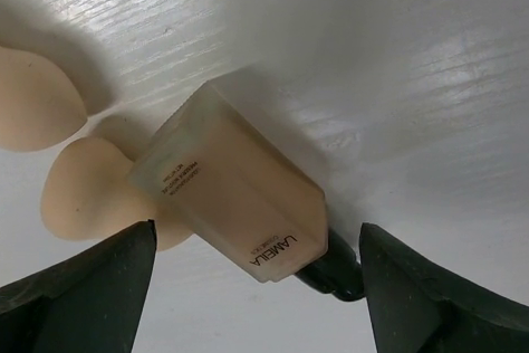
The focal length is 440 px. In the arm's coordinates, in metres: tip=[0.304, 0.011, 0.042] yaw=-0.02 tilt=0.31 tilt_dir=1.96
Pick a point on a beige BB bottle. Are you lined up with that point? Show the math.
Beige BB bottle: pixel (209, 165)
Where the gripper would land: (255, 232)
Error right in the image ≈ -0.014 m
Error up in the image ≈ 0.026 m
Image right, in the arm's axes = (cos(yaw), sin(yaw)) = (cos(-0.02), sin(-0.02)) = (1.000, -0.020)
Image up, in the arm's axes = (-sin(yaw), cos(yaw)) = (0.020, 1.000)
Move = error right × image right + error up × image up = -0.014 × (1.000, -0.020) + 0.026 × (0.020, 1.000) = (-0.013, 0.026) m
New position = tip + move = (0.304, 0.011) + (-0.013, 0.026) = (0.291, 0.037) m
Length of the move = √((-0.013)² + 0.026²) = 0.029 m
Lined up (within 0.02 m)? 0.029 ≥ 0.02, so no
